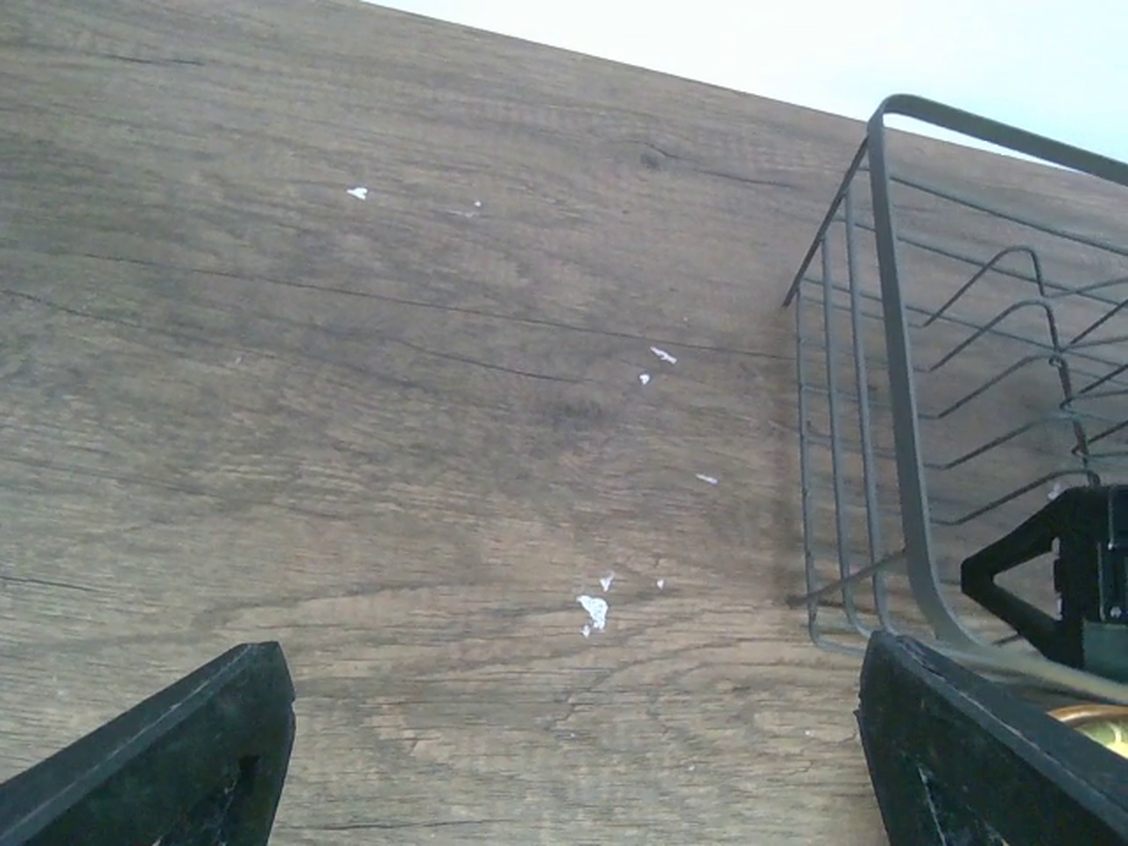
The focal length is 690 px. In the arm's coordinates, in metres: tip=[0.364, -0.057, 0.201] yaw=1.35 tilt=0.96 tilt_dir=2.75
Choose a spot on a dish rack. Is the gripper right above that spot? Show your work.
Dish rack: pixel (961, 325)
Where the gripper would land: (462, 764)
Gap right in the picture ≈ 0.290 m
Gap up in the picture ≈ 0.245 m
Picture right, in the arm's axes = (cos(yaw), sin(yaw)) = (cos(1.35), sin(1.35)) = (0.219, 0.976)
Picture up, in the arm's axes = (-sin(yaw), cos(yaw)) = (-0.976, 0.219)
Move = gap right * picture right + gap up * picture up = 0.290 * (0.219, 0.976) + 0.245 * (-0.976, 0.219) = (-0.176, 0.337) m
Target = tip + move = (0.364, -0.057) + (-0.176, 0.337) = (0.188, 0.280) m
Distance to move = sqrt((-0.176)^2 + 0.337^2) = 0.380 m
Lined up (within 0.02 m)? 0.380 >= 0.02, so no
